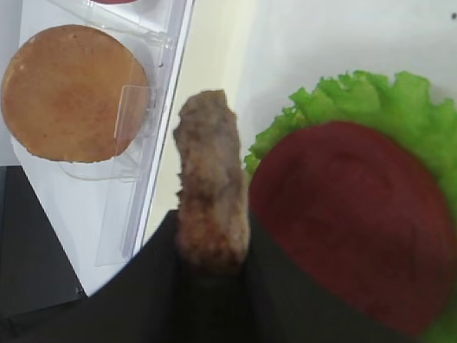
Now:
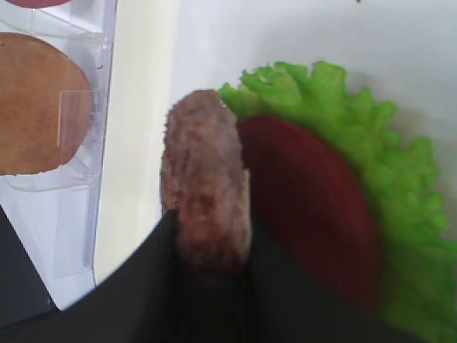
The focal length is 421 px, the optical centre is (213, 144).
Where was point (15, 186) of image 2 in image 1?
[53, 175]
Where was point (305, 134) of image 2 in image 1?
[384, 139]
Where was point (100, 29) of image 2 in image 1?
[165, 29]
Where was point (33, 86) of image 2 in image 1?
[97, 78]
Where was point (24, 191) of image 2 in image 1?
[63, 180]
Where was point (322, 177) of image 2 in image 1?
[399, 179]
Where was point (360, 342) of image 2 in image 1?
on the gripper
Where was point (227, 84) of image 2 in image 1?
[302, 89]
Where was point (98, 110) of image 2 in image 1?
[153, 106]
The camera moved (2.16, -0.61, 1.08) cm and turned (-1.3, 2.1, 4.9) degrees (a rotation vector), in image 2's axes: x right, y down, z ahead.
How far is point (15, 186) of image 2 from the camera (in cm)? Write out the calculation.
Match in image 1: (53, 175)
Lens distortion: small
Corrected for the turn = (53, 175) rotated by (1.3, -2.1, -4.9) degrees = (38, 180)
Disparity in x = 38 - 15 = 23 px
Pixels from centre = 38 - 213 = -175 px
Depth = (focal length · move right - pixels from centre · move ahead) / disparity = (421 · 2.16 - (-175) · 1.08) / 23 = (909.36 - (-189)) / 23 = 1098.36 / 23 = 47.8 cm
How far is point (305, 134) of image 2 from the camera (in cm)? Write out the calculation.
Match in image 1: (384, 139)
Lens distortion: small
Corrected for the turn = (384, 139) rotated by (1.3, -2.1, -4.9) degrees = (365, 116)
Disparity in x = 365 - 305 = 60 px
Pixels from centre = 365 - 213 = 152 px
Depth = (focal length · move right - pixels from centre · move ahead) / disparity = (421 · 2.16 - 152 · 1.08) / 60 = (909.36 - 164.16) / 60 = 745.2 / 60 = 12.4 cm
